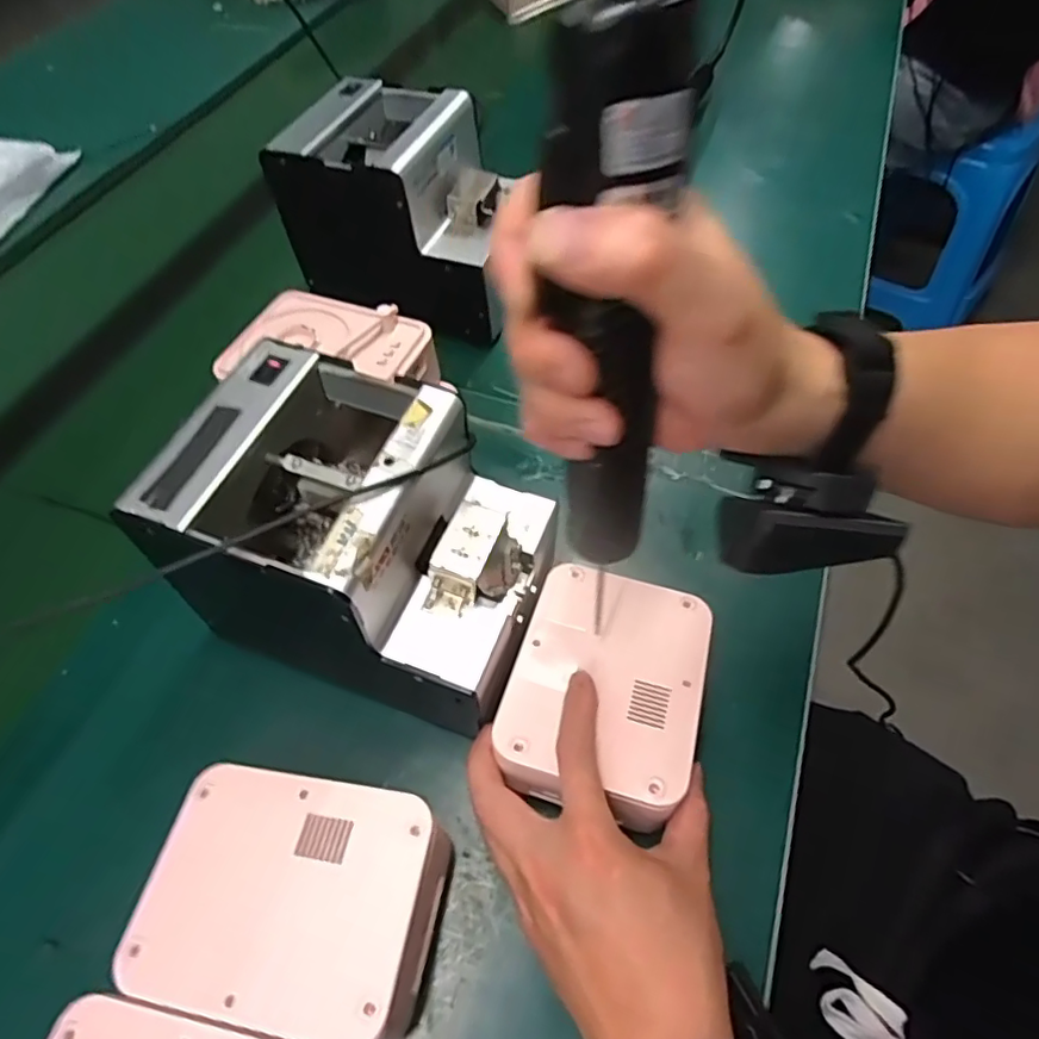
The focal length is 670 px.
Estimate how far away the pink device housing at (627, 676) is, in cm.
36.4
